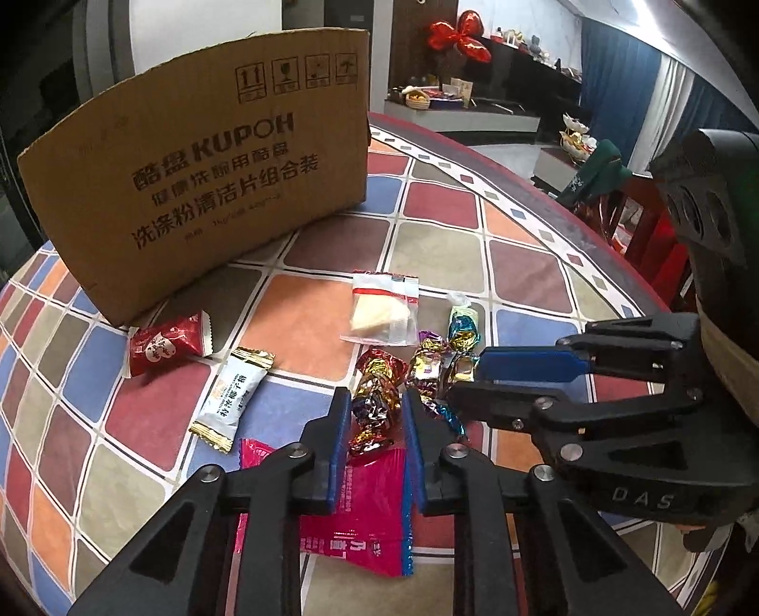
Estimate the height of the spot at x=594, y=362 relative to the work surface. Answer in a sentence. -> It's 4 cm up.
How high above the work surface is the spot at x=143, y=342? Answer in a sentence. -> It's 2 cm up.
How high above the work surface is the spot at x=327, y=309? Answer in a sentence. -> It's 0 cm up.
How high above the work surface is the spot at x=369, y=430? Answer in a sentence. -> Its height is 2 cm.
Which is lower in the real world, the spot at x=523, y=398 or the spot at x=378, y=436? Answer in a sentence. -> The spot at x=378, y=436 is lower.
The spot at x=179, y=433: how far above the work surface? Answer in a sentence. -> It's 0 cm up.
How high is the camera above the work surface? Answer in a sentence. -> The camera is at 14 cm.
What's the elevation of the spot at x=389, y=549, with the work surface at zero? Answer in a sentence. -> Its height is 2 cm.
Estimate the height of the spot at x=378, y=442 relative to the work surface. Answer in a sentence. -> Its height is 2 cm.
